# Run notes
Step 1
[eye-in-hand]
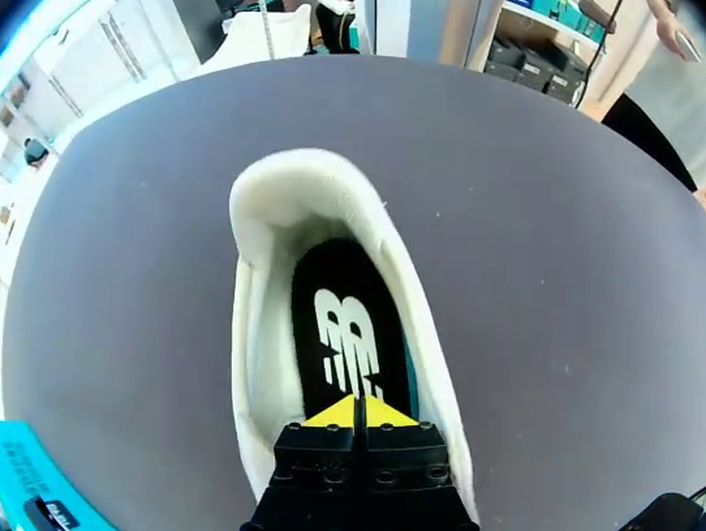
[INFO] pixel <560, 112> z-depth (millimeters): 260
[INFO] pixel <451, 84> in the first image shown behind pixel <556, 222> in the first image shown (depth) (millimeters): 74
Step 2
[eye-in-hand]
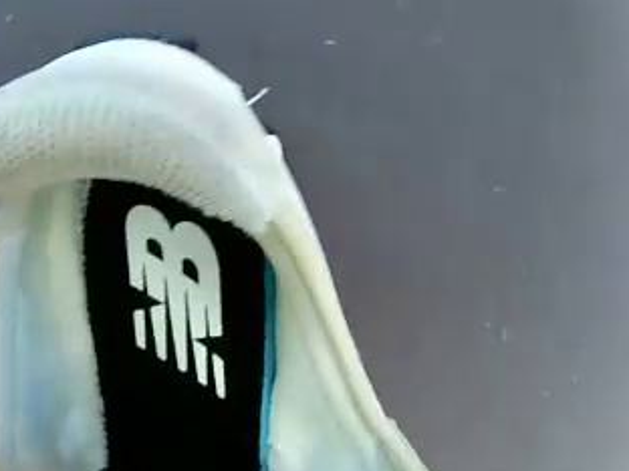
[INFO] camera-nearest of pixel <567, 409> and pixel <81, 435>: pixel <81, 435>
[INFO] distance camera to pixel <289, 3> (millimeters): 162
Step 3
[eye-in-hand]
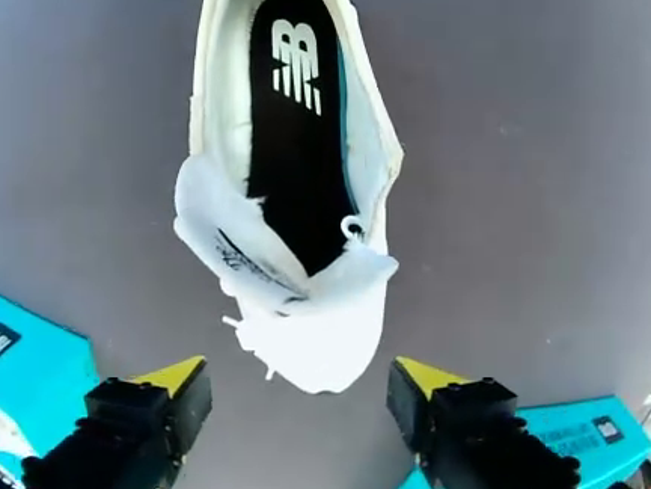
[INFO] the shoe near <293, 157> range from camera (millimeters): 181
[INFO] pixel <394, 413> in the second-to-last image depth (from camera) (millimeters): 188
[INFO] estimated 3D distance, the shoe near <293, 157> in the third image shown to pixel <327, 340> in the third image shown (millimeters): 109
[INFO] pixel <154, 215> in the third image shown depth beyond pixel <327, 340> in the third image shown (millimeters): 43
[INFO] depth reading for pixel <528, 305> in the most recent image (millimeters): 257
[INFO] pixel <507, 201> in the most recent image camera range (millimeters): 227
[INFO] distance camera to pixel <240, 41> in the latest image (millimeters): 145
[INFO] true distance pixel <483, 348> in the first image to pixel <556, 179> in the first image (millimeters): 194
